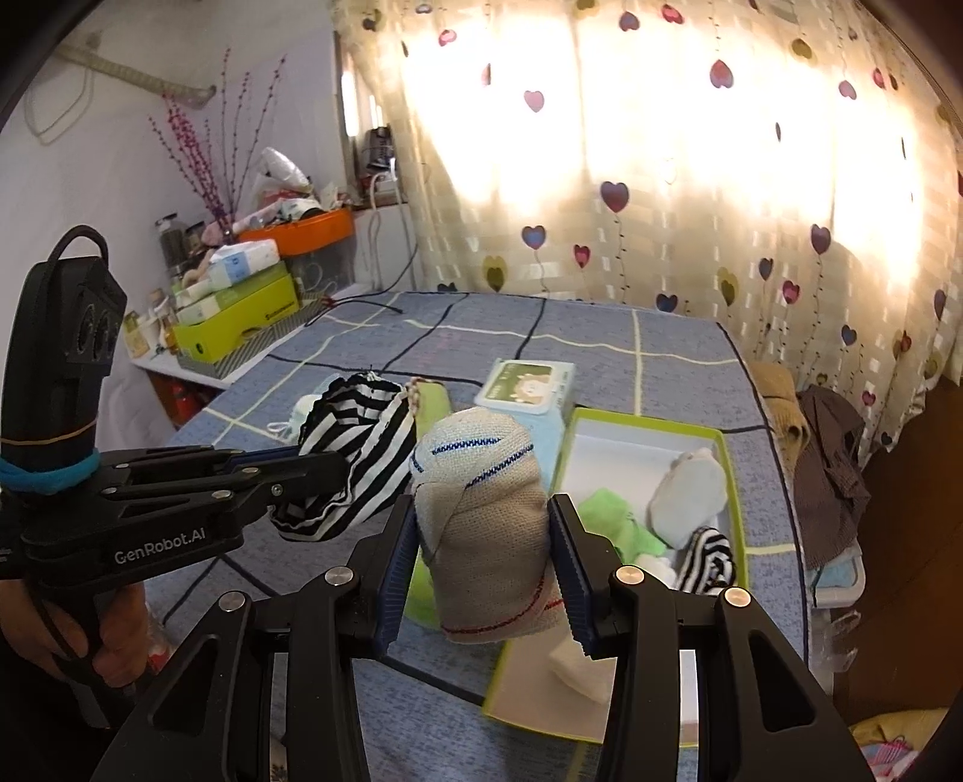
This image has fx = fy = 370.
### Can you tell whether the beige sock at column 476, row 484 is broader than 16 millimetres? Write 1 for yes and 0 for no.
1

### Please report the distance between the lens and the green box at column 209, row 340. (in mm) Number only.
564

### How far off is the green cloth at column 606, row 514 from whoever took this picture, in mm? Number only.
273

